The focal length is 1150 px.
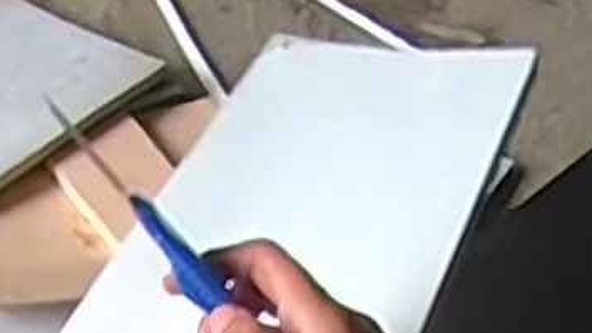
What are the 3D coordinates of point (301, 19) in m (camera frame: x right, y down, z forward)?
(0.004, -0.125, 0.999)

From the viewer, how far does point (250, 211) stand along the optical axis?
27.22 inches

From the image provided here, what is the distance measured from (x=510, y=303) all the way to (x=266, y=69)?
0.918 ft

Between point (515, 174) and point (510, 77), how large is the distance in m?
0.291

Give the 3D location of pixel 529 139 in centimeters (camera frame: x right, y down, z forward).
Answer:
(17.8, -2.0, 91.9)

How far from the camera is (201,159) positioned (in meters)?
0.688

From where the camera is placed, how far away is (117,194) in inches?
29.77

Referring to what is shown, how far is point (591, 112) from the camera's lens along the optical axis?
38.13 inches

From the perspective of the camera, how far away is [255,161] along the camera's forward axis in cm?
67.6

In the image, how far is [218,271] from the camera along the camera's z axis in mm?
428

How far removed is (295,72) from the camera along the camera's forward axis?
65.4 centimetres

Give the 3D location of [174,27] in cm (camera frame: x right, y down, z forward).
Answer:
(-10.0, -11.5, 95.3)

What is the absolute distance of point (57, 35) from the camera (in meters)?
0.887

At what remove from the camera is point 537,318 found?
827mm

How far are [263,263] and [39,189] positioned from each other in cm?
38.3
